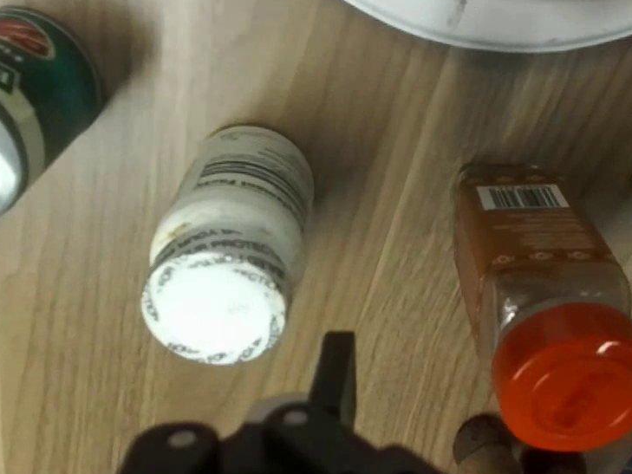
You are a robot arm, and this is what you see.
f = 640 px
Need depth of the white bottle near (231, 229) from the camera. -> 18.3 centimeters
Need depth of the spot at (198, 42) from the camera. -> 22.8 centimeters
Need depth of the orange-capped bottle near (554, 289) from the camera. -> 16.8 centimeters
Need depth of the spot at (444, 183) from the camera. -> 24.8 centimeters
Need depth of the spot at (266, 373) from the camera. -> 30.6 centimeters
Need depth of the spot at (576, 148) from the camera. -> 23.7 centimeters
